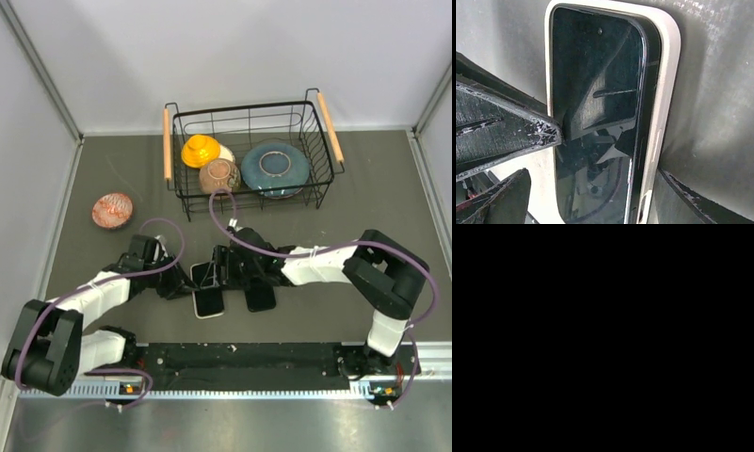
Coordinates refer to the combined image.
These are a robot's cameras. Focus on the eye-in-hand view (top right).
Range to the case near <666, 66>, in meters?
Its depth is about 0.116 m.

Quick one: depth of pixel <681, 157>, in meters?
The camera is 0.137 m from pixel <681, 157>.

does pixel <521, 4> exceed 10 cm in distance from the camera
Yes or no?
yes

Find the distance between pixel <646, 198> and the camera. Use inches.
Depth: 5.7 in.

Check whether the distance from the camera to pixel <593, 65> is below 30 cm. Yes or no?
yes

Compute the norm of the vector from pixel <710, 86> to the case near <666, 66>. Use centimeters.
approx 2.0 cm

